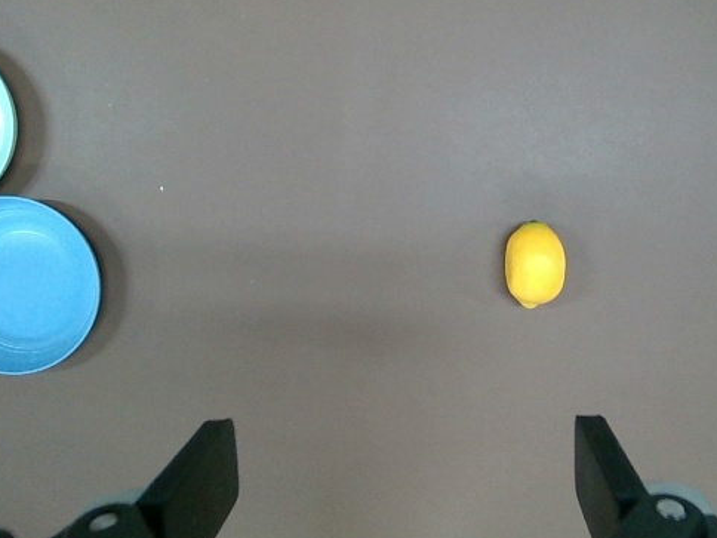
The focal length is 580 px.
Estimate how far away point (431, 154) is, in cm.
63.0
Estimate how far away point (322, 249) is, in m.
0.639
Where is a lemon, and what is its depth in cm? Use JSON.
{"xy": [534, 246], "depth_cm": 57.8}
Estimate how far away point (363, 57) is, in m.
0.625
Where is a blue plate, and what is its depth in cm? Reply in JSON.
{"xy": [33, 279], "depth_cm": 64.0}
